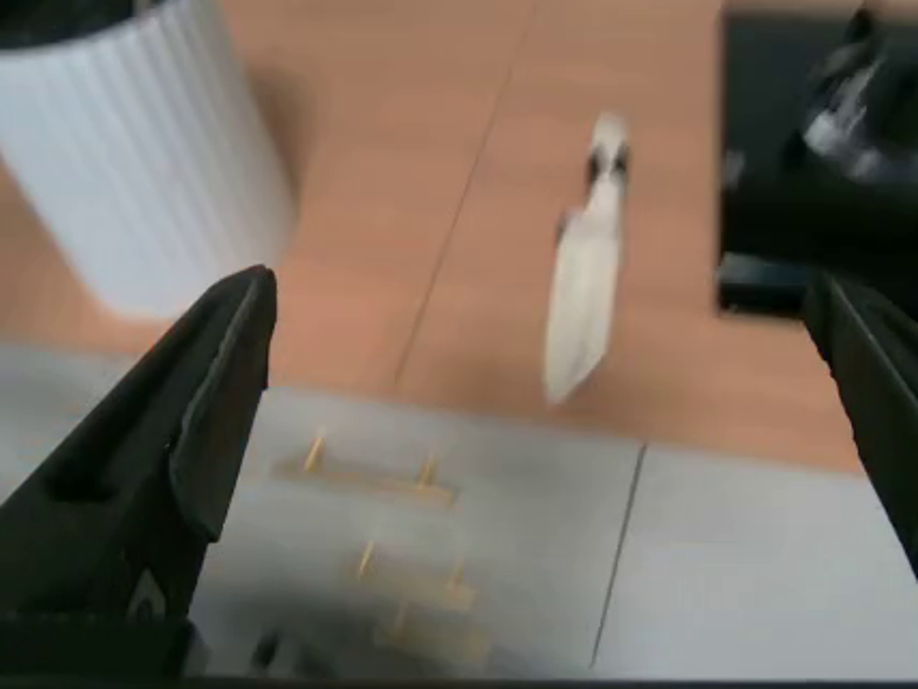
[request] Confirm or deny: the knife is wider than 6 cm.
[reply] no
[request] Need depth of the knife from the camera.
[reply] 53.1 cm
